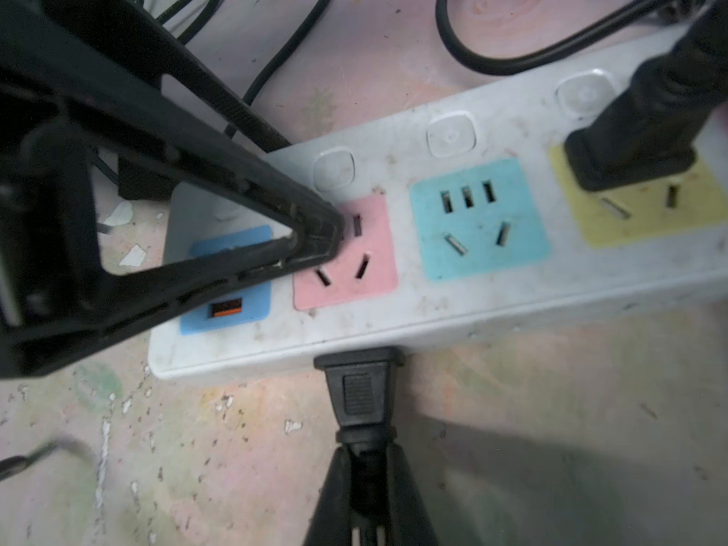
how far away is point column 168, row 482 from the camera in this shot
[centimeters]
About 11.5 centimeters
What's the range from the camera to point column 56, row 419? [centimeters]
About 13.9 centimeters
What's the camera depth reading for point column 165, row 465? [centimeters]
About 11.8 centimeters
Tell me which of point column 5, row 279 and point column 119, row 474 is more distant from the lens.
Point column 119, row 474
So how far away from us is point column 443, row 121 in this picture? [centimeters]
About 11.1 centimeters
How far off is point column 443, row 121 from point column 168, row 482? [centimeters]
About 16.3 centimeters
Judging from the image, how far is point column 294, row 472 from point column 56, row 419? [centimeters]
About 12.4 centimeters
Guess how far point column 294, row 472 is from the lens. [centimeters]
About 10.5 centimeters
